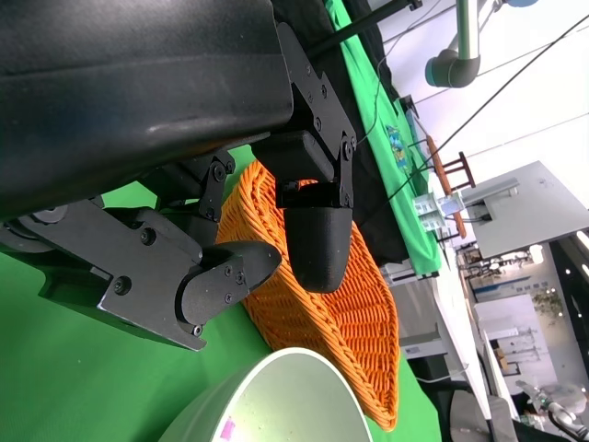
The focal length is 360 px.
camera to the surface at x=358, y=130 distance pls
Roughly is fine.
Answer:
871mm
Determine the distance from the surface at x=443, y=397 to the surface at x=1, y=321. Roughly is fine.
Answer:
1902mm
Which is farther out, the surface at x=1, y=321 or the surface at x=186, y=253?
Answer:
the surface at x=1, y=321
